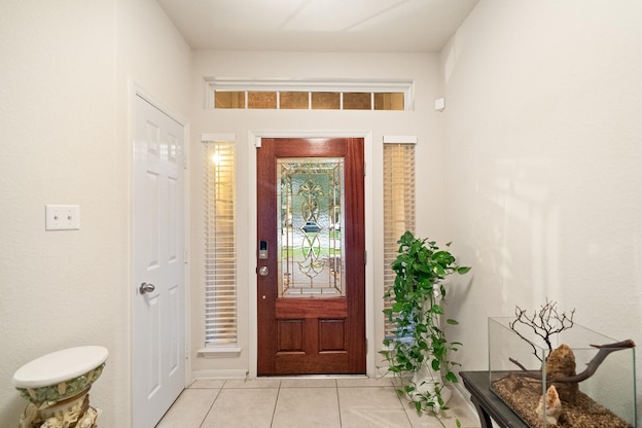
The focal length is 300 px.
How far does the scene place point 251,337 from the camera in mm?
2556

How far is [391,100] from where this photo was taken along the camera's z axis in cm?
274

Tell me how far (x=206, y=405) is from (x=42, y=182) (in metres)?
1.78

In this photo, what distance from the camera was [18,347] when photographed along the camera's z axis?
1341 mm

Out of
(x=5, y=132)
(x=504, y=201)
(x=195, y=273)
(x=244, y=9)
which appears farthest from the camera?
(x=195, y=273)

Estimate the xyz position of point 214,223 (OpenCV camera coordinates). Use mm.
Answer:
(-915, 85, 2605)

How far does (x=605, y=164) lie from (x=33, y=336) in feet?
8.20

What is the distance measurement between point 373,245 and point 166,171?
1715 mm

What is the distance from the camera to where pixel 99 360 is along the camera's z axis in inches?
50.8

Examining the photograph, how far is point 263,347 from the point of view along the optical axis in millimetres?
2576

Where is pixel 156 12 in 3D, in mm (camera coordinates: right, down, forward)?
(-1086, -1333, 2018)

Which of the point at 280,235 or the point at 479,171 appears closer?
the point at 479,171

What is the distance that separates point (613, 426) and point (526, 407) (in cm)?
22

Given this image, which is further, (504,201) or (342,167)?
(342,167)

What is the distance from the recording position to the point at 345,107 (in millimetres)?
2692

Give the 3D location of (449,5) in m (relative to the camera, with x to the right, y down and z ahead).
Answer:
(0.88, -1.42, 2.05)

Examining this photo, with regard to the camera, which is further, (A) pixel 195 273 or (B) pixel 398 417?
(A) pixel 195 273

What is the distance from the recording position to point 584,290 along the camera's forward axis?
4.02 ft

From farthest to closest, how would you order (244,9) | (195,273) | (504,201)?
(195,273) → (244,9) → (504,201)

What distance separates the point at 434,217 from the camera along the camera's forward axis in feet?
8.61

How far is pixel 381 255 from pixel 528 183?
4.25 ft

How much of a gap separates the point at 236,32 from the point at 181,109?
731 millimetres

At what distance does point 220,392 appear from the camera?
7.72ft
